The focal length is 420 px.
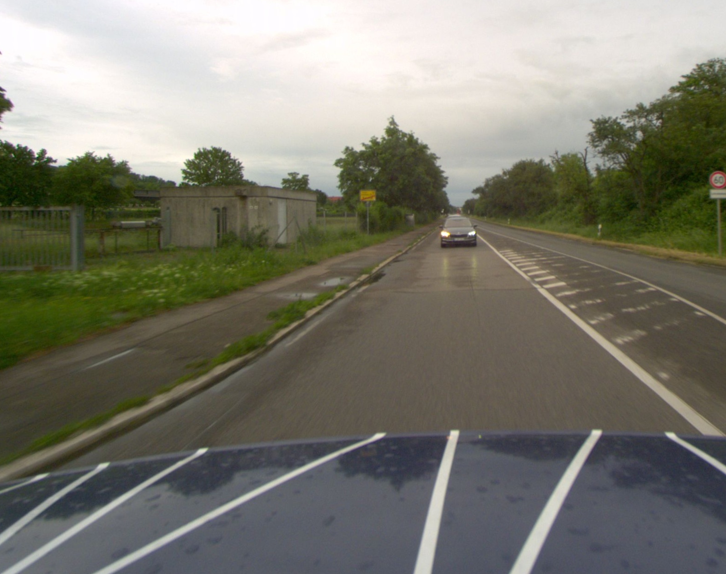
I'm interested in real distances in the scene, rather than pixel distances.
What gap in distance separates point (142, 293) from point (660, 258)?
1484cm

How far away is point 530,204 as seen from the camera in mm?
57011

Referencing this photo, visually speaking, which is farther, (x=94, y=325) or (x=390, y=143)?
(x=390, y=143)

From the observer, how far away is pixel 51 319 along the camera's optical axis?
277 inches

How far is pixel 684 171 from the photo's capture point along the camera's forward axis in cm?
2103

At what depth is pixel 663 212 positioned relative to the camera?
20018mm

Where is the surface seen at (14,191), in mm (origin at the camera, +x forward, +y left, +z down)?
(65437, 44149, -13255)

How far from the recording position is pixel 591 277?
30.5 ft

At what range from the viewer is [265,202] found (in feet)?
73.9

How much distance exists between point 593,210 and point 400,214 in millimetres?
19843

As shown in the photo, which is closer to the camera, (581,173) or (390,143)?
(581,173)

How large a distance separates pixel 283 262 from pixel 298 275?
1069mm

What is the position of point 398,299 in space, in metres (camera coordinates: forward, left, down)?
(8.75, -0.81, 0.23)

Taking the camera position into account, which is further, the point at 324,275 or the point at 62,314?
the point at 324,275

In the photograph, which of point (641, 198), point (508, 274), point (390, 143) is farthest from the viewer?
point (390, 143)

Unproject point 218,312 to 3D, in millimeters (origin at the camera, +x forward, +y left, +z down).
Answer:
(8064, 2322, 366)

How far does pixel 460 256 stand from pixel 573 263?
15.2ft

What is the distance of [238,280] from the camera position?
38.5 ft

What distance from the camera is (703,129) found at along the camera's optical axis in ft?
60.5

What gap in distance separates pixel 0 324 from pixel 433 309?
583 cm

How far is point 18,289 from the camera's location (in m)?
9.60

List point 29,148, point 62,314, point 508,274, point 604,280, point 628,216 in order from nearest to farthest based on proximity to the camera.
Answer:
point 62,314
point 604,280
point 508,274
point 628,216
point 29,148

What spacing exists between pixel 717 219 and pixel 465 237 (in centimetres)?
1173
